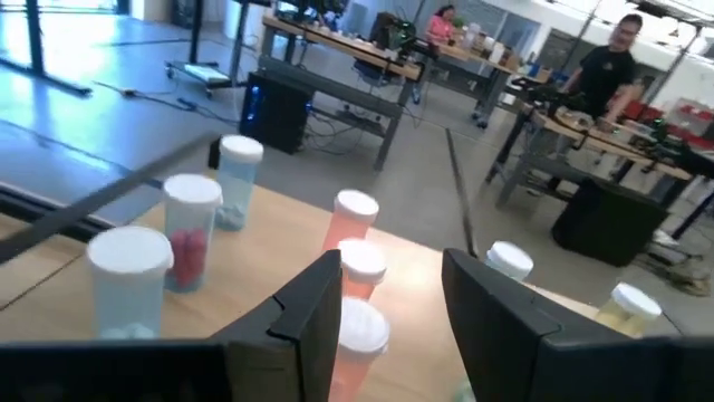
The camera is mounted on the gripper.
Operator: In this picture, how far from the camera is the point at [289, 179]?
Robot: 252.1 cm
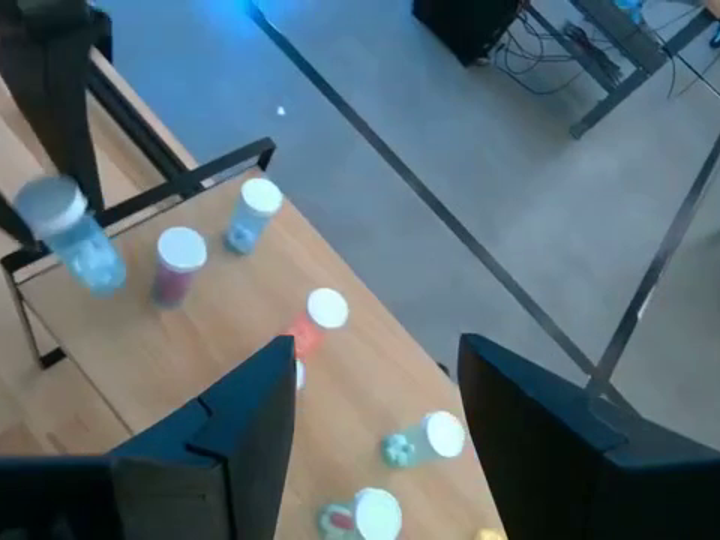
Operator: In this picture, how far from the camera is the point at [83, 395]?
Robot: 39.6 cm
